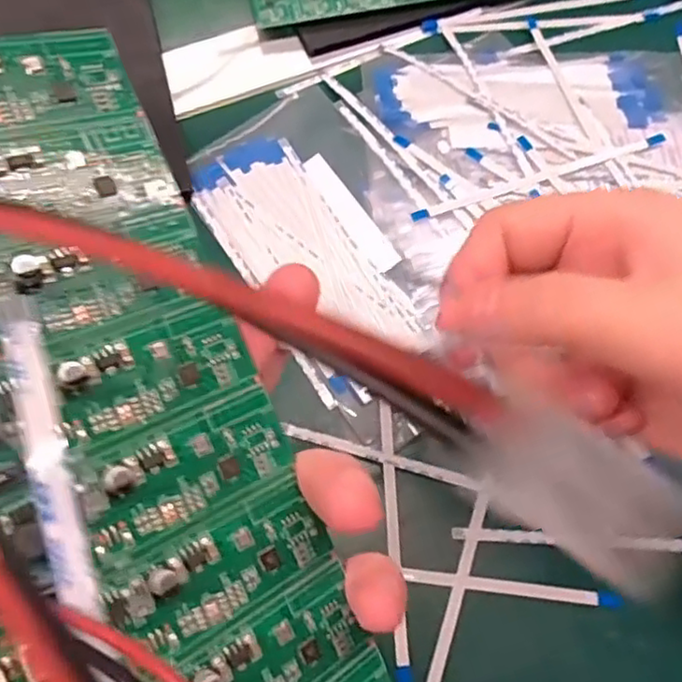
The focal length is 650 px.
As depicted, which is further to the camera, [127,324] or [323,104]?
[323,104]

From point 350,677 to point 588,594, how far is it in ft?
0.40

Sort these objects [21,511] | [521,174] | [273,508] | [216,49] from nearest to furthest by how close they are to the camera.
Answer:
[21,511] → [273,508] → [521,174] → [216,49]

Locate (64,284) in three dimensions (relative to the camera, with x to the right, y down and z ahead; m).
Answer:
(-0.056, -0.011, 0.132)

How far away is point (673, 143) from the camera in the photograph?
11.57 inches

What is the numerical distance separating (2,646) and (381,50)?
0.980 feet

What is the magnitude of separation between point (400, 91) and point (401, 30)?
0.151 feet

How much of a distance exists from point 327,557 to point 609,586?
0.444ft

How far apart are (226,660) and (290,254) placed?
18.0 cm

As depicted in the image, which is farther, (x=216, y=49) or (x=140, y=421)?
(x=216, y=49)

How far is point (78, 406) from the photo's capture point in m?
0.13

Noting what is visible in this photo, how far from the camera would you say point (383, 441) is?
0.25 meters

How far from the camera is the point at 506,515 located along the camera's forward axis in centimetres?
24.1

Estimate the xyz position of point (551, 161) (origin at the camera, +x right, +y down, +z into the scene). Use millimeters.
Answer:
(93, -79, 287)

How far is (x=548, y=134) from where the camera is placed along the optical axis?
0.29m

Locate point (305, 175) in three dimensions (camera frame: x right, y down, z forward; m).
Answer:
(-0.016, -0.075, 0.294)

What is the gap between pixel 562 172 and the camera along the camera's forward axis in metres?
0.28

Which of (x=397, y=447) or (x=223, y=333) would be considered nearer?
(x=223, y=333)

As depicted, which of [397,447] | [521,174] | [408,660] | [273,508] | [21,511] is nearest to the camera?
[21,511]

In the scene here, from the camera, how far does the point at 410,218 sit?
28.0cm

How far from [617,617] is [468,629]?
0.05 meters

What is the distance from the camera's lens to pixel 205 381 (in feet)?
0.47

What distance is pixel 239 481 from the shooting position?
0.466ft
